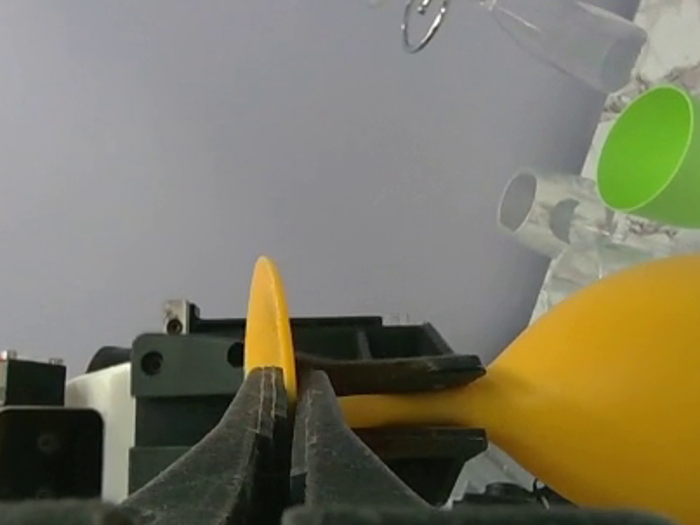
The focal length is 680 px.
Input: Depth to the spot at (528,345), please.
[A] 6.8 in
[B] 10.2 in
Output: A
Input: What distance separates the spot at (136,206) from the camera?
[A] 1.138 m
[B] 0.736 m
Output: B
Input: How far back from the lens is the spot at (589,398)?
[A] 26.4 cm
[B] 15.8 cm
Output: B
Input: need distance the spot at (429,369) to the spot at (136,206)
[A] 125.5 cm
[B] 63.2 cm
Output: B
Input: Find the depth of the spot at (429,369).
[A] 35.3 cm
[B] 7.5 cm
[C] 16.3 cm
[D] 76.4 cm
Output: C
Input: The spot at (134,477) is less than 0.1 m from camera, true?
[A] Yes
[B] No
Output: B
